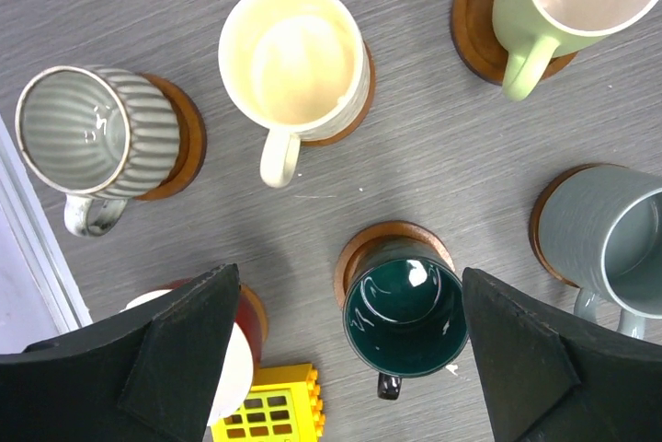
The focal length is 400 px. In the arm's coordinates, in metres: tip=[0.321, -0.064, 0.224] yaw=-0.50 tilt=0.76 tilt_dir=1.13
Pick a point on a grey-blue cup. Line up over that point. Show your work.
Grey-blue cup: at (638, 234)
Spot straight below the gripper: (365, 216)
Error right in the picture ≈ 0.235 m
Error up in the picture ≈ -0.014 m
Picture right, in the arm's axes = (cos(yaw), sin(yaw)) = (cos(-0.50), sin(-0.50)) = (0.878, -0.479)
Picture up, in the arm's axes = (-sin(yaw), cos(yaw)) = (0.479, 0.878)
Move = error right · picture right + error up · picture up = 0.235 · (0.878, -0.479) + (-0.014) · (0.479, 0.878) = (0.200, -0.125) m
New position = tip + move = (0.321, -0.064) + (0.200, -0.125) = (0.521, -0.189) m
Length of the move = √(0.200² + (-0.125)²) = 0.236 m
Lined up already (within 0.02 m)? 0.236 ≥ 0.02, so no
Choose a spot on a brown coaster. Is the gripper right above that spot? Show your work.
Brown coaster: at (379, 232)
Spot straight below the gripper: (365, 216)
Error right in the picture ≈ 0.012 m
Error up in the picture ≈ -0.014 m
Picture right, in the arm's axes = (cos(yaw), sin(yaw)) = (cos(-0.50), sin(-0.50)) = (0.878, -0.479)
Picture up, in the arm's axes = (-sin(yaw), cos(yaw)) = (0.479, 0.878)
Move = error right · picture right + error up · picture up = 0.012 · (0.878, -0.479) + (-0.014) · (0.479, 0.878) = (0.004, -0.018) m
New position = tip + move = (0.321, -0.064) + (0.004, -0.018) = (0.325, -0.082) m
Length of the move = √(0.004² + (-0.018)²) = 0.018 m
Lined up (within 0.02 m)? 0.018 < 0.02, so yes
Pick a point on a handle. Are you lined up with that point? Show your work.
Handle: at (281, 146)
Spot straight below the gripper: (365, 216)
Error right in the picture ≈ -0.054 m
Error up in the picture ≈ 0.055 m
Picture right, in the arm's axes = (cos(yaw), sin(yaw)) = (cos(-0.50), sin(-0.50)) = (0.878, -0.479)
Picture up, in the arm's axes = (-sin(yaw), cos(yaw)) = (0.479, 0.878)
Move = error right · picture right + error up · picture up = -0.054 · (0.878, -0.479) + 0.055 · (0.479, 0.878) = (-0.021, 0.074) m
New position = tip + move = (0.321, -0.064) + (-0.021, 0.074) = (0.300, 0.010) m
Length of the move = √((-0.021)² + 0.074²) = 0.077 m
Lined up (within 0.02 m)? 0.077 ≥ 0.02, so no
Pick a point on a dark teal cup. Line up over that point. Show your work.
Dark teal cup: at (403, 312)
Spot straight below the gripper: (365, 216)
Error right in the picture ≈ 0.034 m
Error up in the picture ≈ -0.085 m
Picture right, in the arm's axes = (cos(yaw), sin(yaw)) = (cos(-0.50), sin(-0.50)) = (0.878, -0.479)
Picture up, in the arm's axes = (-sin(yaw), cos(yaw)) = (0.479, 0.878)
Move = error right · picture right + error up · picture up = 0.034 · (0.878, -0.479) + (-0.085) · (0.479, 0.878) = (-0.011, -0.091) m
New position = tip + move = (0.321, -0.064) + (-0.011, -0.091) = (0.310, -0.155) m
Length of the move = √((-0.011)² + (-0.091)²) = 0.092 m
Lined up already (within 0.02 m)? 0.092 ≥ 0.02, so no
